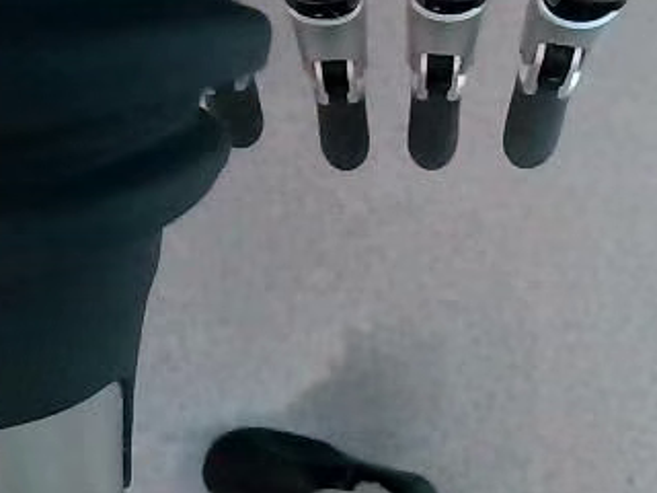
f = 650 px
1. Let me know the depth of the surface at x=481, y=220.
58.4 centimetres
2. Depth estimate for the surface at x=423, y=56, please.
17.6 centimetres
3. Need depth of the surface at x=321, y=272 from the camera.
57.3 centimetres
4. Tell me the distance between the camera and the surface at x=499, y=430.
54.1 centimetres
